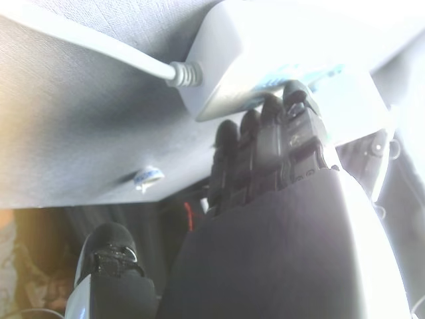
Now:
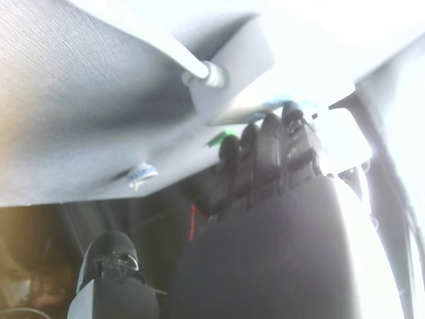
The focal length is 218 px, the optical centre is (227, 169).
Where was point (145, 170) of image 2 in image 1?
[151, 172]
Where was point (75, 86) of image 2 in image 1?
[65, 87]
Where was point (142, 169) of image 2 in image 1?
[148, 171]
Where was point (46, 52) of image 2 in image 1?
[32, 53]
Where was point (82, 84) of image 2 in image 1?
[71, 84]
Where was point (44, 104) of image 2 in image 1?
[38, 104]
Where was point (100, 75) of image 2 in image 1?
[88, 75]
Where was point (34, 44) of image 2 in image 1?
[20, 46]
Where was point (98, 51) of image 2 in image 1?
[82, 51]
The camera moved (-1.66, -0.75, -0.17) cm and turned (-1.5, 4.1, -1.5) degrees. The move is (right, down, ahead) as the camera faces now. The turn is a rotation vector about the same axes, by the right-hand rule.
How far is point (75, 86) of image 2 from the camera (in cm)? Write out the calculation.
In image 1: (65, 87)
Lens distortion: small
Without the rotation = (65, 87) rotated by (1.5, -4.1, 1.5) degrees = (40, 71)
Parallax in x = 40 - 75 = -35 px
Pixels from centre = 40 - 227 = -187 px
Depth = (focal length * move right - pixels from centre * move ahead) / parallax = (218 * (-1.66) - (-187) * (-0.17)) / (-35) = (-361.88 - 31.79) / (-35) = -393.67 / (-35) = 11.2 cm
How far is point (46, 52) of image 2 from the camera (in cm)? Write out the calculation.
In image 1: (32, 53)
Lens distortion: too large to triangulate
Estimated depth: about 8.6 cm
